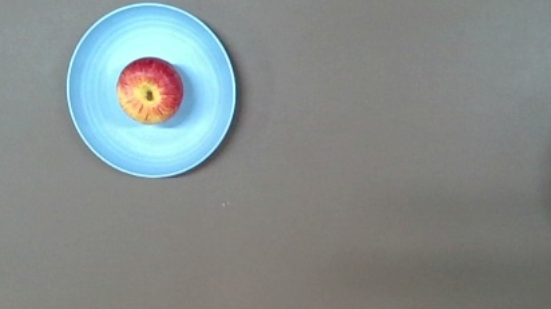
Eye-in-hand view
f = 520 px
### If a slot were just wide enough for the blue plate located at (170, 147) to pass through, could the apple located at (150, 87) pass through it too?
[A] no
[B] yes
B

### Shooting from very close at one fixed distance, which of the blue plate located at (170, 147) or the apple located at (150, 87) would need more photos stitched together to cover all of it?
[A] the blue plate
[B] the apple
A

